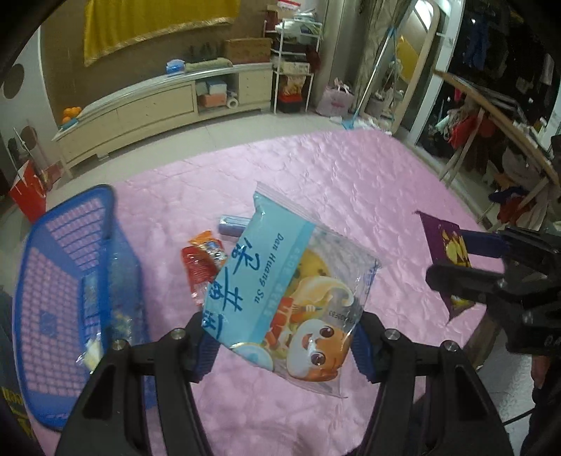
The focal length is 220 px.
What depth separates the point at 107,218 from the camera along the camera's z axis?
0.159 meters

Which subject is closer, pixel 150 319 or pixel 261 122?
pixel 150 319

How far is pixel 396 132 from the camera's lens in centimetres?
154.8

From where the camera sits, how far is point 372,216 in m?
0.362

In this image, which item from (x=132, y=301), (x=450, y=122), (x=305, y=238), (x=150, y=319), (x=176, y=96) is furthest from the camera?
(x=176, y=96)

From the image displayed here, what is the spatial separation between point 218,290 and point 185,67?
1571mm

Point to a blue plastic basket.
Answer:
(53, 281)

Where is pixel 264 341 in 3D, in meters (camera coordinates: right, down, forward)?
(-0.007, 0.038, 0.070)

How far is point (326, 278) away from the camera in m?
0.081

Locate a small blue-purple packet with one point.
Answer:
[233,225]

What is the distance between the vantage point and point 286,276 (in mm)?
79

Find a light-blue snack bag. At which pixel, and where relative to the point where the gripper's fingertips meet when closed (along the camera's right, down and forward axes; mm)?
(281, 281), offset (-1, -18, -53)

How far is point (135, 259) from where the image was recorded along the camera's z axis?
24.4 cm

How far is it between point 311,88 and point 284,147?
1451mm

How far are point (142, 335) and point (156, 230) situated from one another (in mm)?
176

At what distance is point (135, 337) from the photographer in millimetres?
158

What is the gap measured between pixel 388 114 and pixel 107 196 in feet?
9.630

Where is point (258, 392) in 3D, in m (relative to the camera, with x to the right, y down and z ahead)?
(-0.028, 0.176, 0.193)

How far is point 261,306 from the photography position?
7.4 centimetres

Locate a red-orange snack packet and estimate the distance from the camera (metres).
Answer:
[202,261], 0.273 metres

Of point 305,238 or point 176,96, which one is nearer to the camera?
point 305,238
